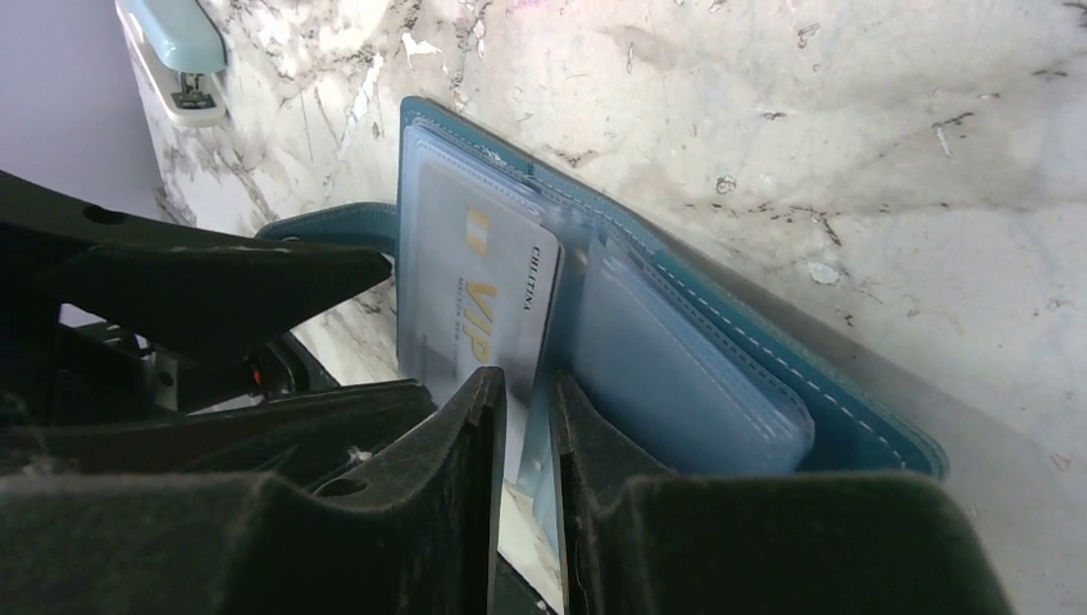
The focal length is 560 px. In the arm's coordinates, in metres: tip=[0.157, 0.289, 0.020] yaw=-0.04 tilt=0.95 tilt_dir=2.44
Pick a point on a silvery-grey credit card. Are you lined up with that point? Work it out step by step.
Silvery-grey credit card: at (481, 255)
Going straight down, the gripper lands at: (527, 381)
Gap right in the image ≈ -0.015 m
Gap up in the image ≈ 0.032 m
Image right, in the arm's axes = (cos(yaw), sin(yaw)) = (cos(-0.04), sin(-0.04)) = (0.999, -0.040)
Image up, in the arm's axes = (-sin(yaw), cos(yaw)) = (0.040, 0.999)
Move = gap right * image right + gap up * image up = -0.015 * (0.999, -0.040) + 0.032 * (0.040, 0.999) = (-0.014, 0.033) m
New position = tip + move = (0.157, 0.289) + (-0.014, 0.033) = (0.143, 0.322) m
Distance to move = sqrt((-0.014)^2 + 0.033^2) = 0.036 m
Lined up (within 0.02 m)? 0.036 >= 0.02, so no
